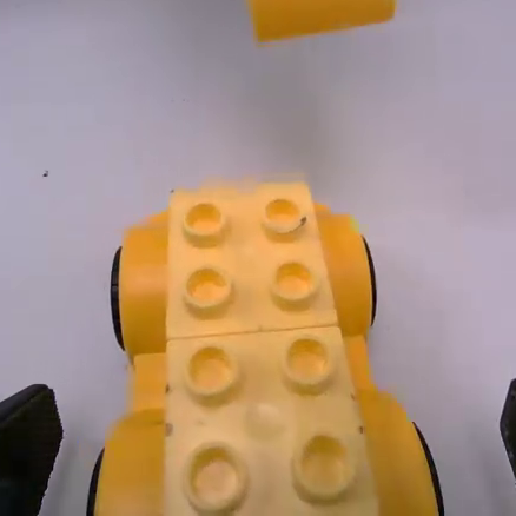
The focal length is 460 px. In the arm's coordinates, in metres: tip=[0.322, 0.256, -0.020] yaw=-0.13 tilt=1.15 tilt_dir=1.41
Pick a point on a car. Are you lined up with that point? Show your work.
Car: at (252, 363)
Going straight down, the gripper lands at: (279, 407)
Offset right in the image ≈ -0.005 m
Offset up in the image ≈ 0.001 m
Image right, in the arm's axes = (cos(yaw), sin(yaw)) = (cos(-0.13), sin(-0.13)) = (0.992, -0.130)
Image up, in the arm's axes = (-sin(yaw), cos(yaw)) = (0.130, 0.992)
Move = offset right × image right + offset up × image up = -0.005 × (0.992, -0.130) + 0.001 × (0.130, 0.992) = (-0.005, 0.002) m
Goal = tip + move = (0.322, 0.256) + (-0.005, 0.002) = (0.317, 0.258) m
Length of the move = √((-0.005)² + 0.002²) = 0.005 m
Lined up (within 0.02 m)? 0.005 < 0.02, so yes
